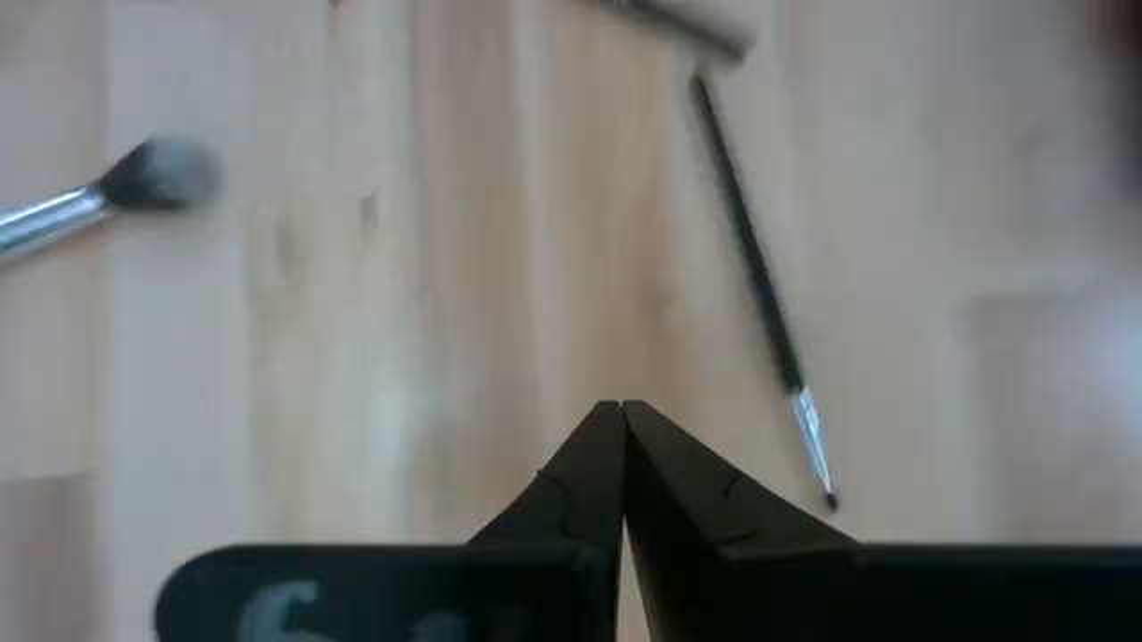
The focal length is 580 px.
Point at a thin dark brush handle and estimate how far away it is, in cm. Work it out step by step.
Location: (719, 150)
Edge pixels: (696, 76), (796, 391)
Size in the image = √((796 − 696)² + (391 − 76)²) = 330 px
Physical size ≈ 10.4 cm
Distance = focal length × physical size ÷ size in the image = 580 × 10.4 ÷ 330 = 18.3 cm
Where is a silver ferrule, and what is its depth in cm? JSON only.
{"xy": [33, 225], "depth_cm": 17.1}
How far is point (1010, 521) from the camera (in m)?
0.171
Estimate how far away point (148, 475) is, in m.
0.165
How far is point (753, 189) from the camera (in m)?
0.180
